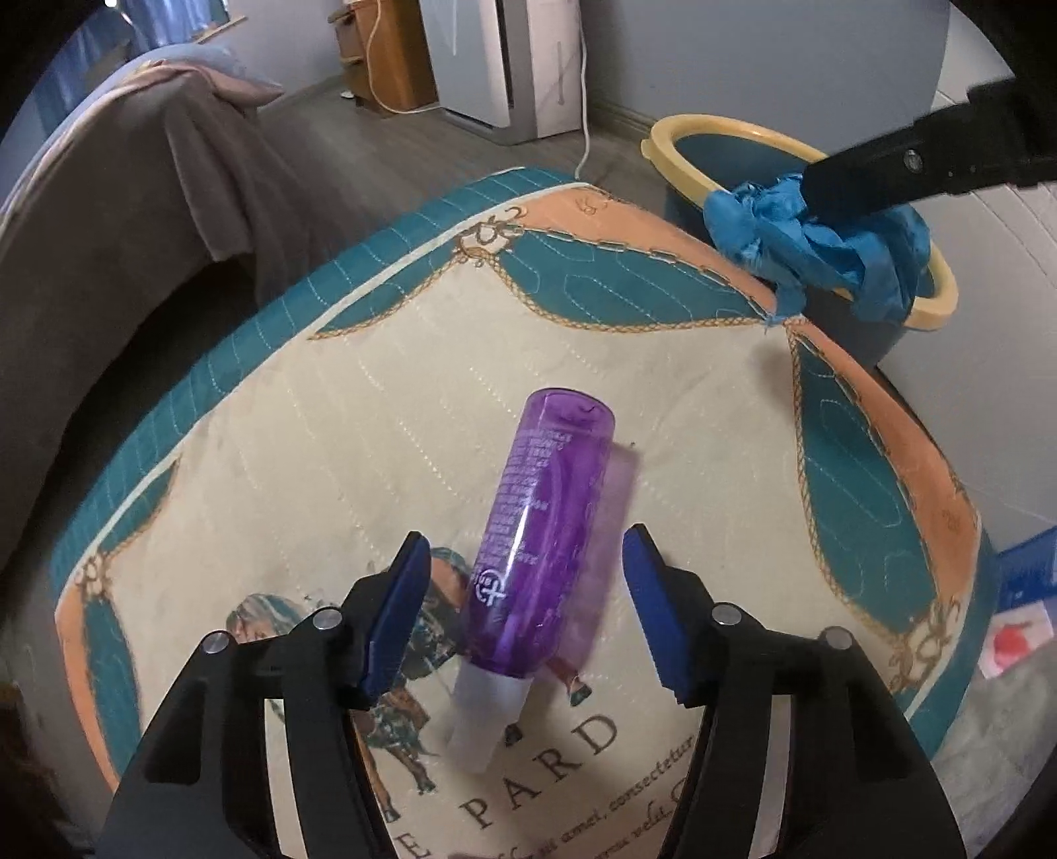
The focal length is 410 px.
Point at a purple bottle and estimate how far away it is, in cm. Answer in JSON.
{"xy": [537, 529], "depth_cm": 11.1}
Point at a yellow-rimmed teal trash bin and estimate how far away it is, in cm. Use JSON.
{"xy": [702, 153], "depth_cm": 26.2}
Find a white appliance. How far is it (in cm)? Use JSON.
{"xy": [519, 94], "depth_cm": 66.3}
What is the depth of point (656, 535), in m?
0.135
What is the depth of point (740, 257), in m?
0.099
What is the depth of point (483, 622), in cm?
10.3
